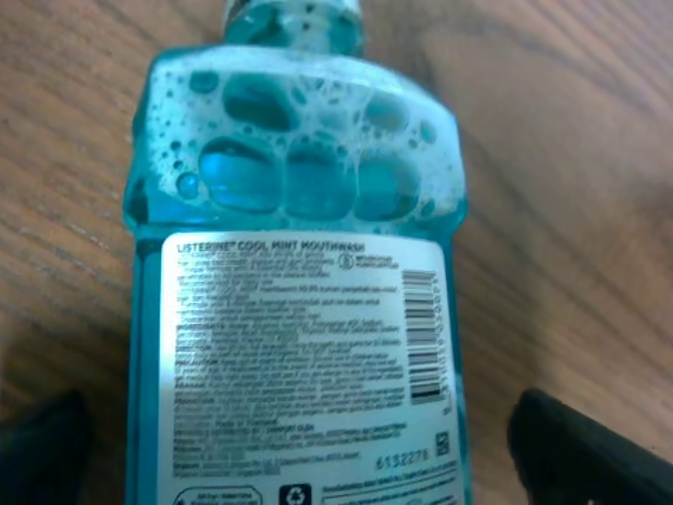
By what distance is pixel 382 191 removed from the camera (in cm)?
8.6

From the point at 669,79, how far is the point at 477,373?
0.156 m

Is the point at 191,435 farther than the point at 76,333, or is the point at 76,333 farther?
the point at 76,333

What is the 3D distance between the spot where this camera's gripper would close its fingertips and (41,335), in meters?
0.059

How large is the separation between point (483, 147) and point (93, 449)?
14.2 cm

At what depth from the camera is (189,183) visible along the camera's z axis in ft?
0.249

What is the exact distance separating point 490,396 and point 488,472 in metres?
0.021

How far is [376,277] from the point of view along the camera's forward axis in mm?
83

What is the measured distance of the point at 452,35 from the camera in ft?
0.526

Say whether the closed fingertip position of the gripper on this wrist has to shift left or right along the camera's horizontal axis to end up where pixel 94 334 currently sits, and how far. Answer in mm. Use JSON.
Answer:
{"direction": "left", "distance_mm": 47}

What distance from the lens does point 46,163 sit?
0.342 ft

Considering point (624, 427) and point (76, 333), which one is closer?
point (76, 333)

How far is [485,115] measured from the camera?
0.521 ft

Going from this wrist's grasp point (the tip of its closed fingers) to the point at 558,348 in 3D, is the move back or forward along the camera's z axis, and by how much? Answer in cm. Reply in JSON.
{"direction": "forward", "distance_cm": 5.6}

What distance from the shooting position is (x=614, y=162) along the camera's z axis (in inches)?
6.99

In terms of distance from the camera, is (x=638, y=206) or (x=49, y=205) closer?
(x=49, y=205)

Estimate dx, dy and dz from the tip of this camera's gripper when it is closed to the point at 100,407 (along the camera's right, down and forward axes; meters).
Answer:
(-0.044, 0.002, 0.004)

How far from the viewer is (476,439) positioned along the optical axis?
0.134m

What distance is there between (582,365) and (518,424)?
0.230 feet

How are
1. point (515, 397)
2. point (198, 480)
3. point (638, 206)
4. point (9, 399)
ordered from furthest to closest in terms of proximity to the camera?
point (638, 206) > point (515, 397) > point (9, 399) > point (198, 480)

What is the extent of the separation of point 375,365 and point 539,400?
3.5 centimetres

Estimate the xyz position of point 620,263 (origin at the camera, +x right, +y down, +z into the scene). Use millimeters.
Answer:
(99, 4, 168)

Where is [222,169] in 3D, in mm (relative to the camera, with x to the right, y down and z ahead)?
(-20, -14, 78)

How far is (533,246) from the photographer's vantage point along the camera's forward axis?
15.5 centimetres

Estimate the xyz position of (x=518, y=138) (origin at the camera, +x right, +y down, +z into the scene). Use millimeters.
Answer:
(62, -39, 162)

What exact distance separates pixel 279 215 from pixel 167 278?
22 mm

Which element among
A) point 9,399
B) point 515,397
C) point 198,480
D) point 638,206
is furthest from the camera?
point 638,206
